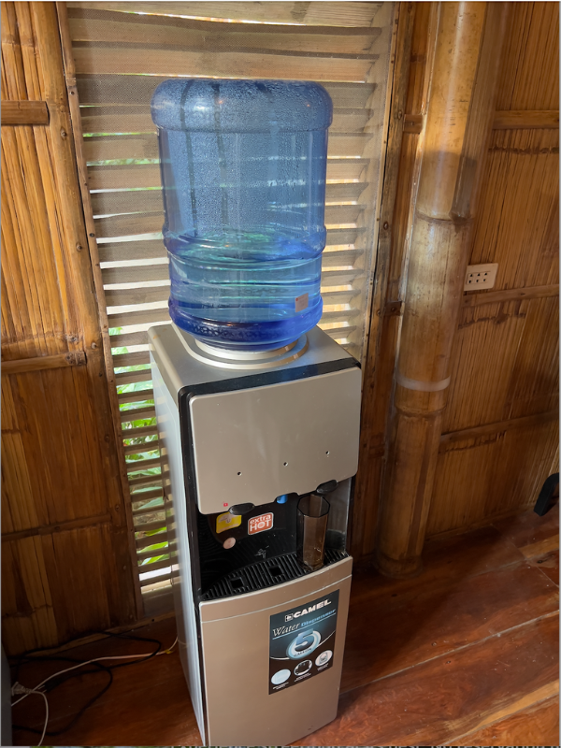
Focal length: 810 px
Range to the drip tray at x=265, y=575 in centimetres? 142 cm.
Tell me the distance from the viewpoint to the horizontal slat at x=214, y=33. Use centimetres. 136 cm.
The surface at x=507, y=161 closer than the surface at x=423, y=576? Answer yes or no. Yes.
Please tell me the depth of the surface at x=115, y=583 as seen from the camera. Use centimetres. 172 cm.
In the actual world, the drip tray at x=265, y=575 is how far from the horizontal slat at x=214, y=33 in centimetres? 93 cm.
